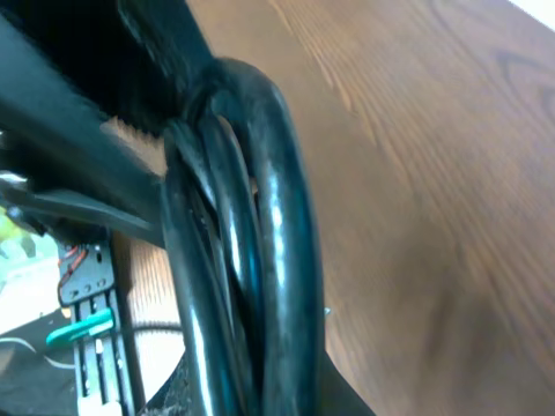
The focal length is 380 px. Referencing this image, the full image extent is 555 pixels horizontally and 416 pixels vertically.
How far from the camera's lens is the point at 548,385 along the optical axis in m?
0.373

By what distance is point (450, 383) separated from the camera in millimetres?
380

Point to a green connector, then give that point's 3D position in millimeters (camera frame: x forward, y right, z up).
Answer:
(80, 329), at (413, -228, -141)

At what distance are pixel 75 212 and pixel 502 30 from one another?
71.4 cm

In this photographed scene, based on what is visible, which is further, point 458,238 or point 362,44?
point 362,44

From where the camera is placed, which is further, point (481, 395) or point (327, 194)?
point (327, 194)

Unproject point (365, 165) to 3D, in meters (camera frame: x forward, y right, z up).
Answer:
(0.521, 0.118, 0.057)

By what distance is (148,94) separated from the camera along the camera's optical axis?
12.8 cm

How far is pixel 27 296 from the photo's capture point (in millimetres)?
1391

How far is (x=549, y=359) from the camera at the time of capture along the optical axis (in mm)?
384

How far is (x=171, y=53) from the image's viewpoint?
10.5cm

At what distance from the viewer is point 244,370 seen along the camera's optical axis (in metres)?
0.065

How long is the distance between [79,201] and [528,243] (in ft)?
1.562

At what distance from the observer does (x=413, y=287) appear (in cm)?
43.1

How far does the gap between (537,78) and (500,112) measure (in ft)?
0.286

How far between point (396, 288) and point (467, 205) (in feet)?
0.465

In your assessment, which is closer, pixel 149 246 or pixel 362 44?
pixel 149 246

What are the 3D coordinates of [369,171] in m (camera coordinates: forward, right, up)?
(0.514, 0.121, 0.049)
